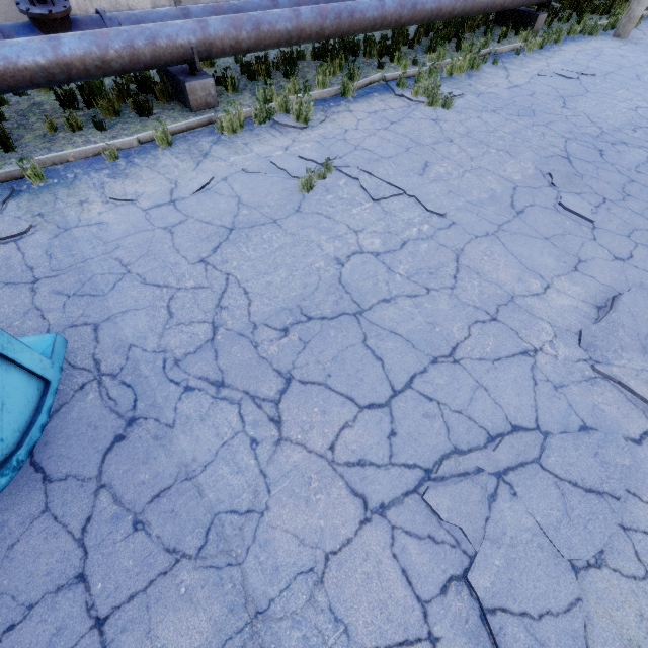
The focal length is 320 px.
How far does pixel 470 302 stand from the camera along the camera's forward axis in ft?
12.6

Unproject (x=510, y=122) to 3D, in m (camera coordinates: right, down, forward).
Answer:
(4.00, -4.32, 6.93)

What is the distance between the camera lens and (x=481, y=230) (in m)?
4.68

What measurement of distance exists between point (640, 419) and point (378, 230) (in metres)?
3.50

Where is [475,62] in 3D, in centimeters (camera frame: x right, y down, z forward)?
(403, -697, 863)

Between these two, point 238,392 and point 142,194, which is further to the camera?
point 142,194

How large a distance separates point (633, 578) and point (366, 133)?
22.9 feet

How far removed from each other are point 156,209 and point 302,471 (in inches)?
161

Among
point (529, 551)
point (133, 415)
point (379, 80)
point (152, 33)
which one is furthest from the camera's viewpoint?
point (379, 80)

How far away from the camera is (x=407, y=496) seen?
102 inches

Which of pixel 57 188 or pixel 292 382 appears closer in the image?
pixel 292 382

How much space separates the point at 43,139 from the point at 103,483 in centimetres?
622

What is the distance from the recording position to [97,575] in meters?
2.22

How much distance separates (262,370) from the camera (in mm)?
3199

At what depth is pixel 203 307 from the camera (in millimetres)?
3621

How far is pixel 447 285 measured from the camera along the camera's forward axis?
400 centimetres

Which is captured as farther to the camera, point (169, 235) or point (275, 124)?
point (275, 124)

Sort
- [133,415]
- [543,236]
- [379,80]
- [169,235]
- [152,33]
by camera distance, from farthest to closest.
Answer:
[379,80] > [152,33] > [543,236] > [169,235] > [133,415]

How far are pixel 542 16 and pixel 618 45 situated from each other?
2768 millimetres

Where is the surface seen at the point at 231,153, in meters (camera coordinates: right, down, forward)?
(-1.61, -2.96, 5.61)

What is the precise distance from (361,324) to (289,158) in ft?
11.8

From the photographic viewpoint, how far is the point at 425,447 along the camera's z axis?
2.84 meters

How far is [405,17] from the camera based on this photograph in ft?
26.0
